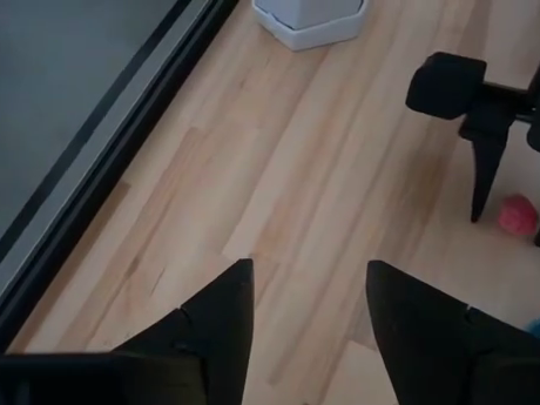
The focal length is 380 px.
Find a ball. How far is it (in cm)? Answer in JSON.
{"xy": [518, 214], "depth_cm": 26.4}
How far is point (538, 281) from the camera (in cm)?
26.1
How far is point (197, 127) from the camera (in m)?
0.375
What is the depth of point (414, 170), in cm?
31.3
